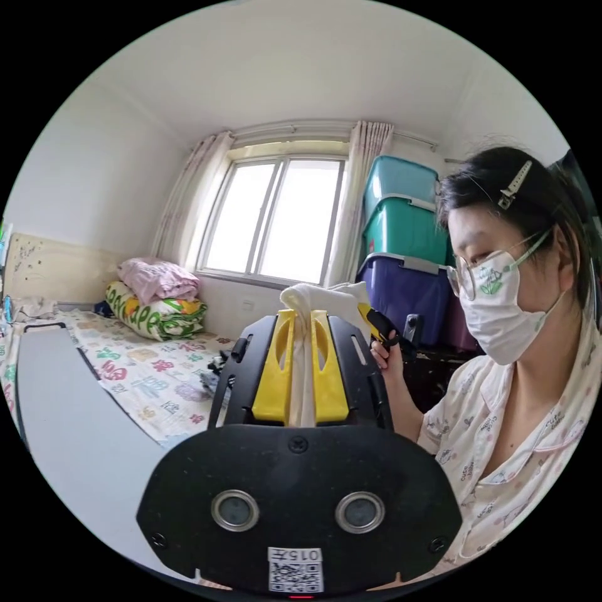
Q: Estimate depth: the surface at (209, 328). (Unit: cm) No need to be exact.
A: 219 centimeters.
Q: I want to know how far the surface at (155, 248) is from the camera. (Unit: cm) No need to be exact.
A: 228 centimeters.
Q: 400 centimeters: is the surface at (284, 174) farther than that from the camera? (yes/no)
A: No.
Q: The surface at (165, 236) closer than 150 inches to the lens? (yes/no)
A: Yes.
